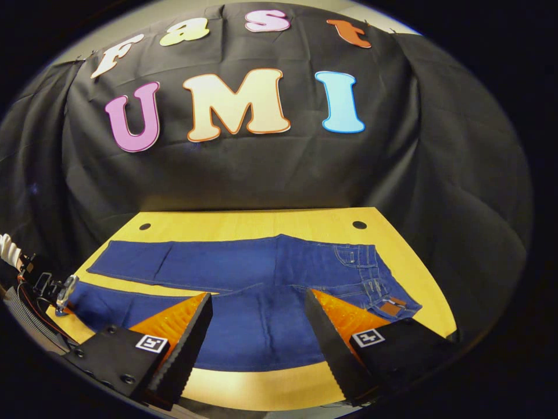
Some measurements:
Query: The yellow wooden table at (257,219) is how far from the camera in cm? Just the number.
Result: 69.0
Query: How do the surface at (160,232) and the waist at (378,286) compare, which is closer to the camera?
Result: waist at (378,286)
Query: Taking depth into account, what's the distance between the yellow wooden table at (257,219) and the waist at (378,286) in cm? Just the number.
Result: 48.5
Query: Can you tell how far the surface at (357,251) is from the camera in cm? Just the number.
Result: 49.2
Query: Let me know whether the surface at (183,116) is farther from the camera than 20 cm. True or false?
Result: true
Query: Camera-to-surface at (275,113) range in cm? Just the number.
Result: 58.0
